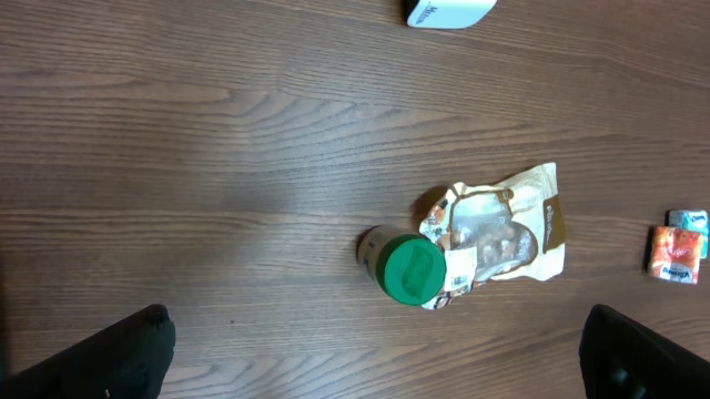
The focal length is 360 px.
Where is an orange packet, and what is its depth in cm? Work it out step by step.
Pixel: (673, 266)
Edge pixels: (672, 280), (679, 229)
Size in the image = √((679 - 672)² + (280 - 229)²) = 51 px
Real size ≈ 7.8 cm
Depth = focal length × real size / size in the image = 360 × 7.8 / 51 = 55.1 cm
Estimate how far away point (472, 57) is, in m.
0.433
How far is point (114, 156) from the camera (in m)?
0.332
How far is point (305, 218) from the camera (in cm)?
38.9
